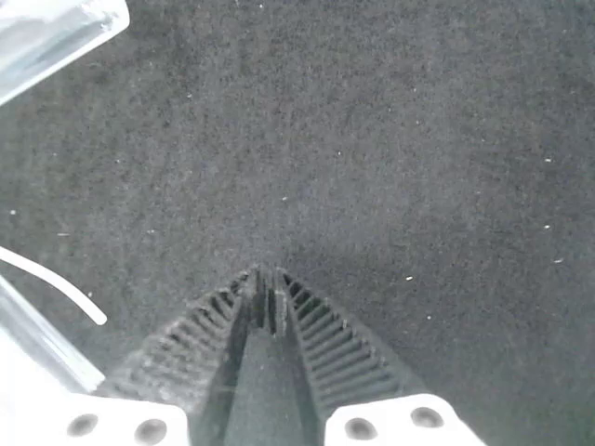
Can you tell how far pixel (329,202) is from the camera? [mm] About 152 mm
Where along the depth axis is pixel (62,187), counting from the camera? [mm] About 150 mm
Tell me how far into the scene pixel (169,140) sits, measured from the camera. [mm] About 152 mm
Compared with pixel (120,85), is pixel (167,426) closer to the camera? Yes or no? Yes
